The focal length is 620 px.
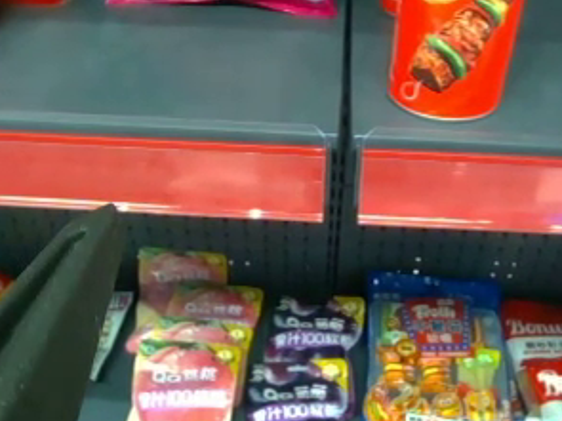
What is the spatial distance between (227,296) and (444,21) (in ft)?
1.638

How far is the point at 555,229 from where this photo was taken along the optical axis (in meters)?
0.322

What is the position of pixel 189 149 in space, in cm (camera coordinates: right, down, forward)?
(-4.6, -3.1, 33.1)

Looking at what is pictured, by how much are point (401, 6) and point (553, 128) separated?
10.5 cm

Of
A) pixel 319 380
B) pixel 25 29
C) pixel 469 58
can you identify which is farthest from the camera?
pixel 319 380

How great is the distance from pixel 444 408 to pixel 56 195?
45.2 cm

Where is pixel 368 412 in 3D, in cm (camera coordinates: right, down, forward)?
(9.1, 20.7, 62.1)

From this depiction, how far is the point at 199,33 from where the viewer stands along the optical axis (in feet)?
1.456

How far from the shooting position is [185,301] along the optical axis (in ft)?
2.465

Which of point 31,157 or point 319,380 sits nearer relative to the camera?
point 31,157

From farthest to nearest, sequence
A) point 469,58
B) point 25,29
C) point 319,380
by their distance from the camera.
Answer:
point 319,380, point 25,29, point 469,58

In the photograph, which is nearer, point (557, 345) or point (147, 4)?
point (147, 4)

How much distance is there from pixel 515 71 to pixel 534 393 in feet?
1.291

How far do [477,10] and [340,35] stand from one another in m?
0.139

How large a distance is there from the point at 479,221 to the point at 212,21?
246 millimetres

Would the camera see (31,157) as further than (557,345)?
No

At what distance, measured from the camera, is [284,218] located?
1.093ft

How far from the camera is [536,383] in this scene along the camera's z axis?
2.098ft

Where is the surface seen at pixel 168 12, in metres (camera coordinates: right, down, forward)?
(-0.081, -0.144, 0.476)

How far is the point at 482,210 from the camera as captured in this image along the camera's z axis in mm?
323

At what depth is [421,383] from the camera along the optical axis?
64.4cm

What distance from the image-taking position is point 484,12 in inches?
12.30

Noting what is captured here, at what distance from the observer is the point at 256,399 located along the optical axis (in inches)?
25.99
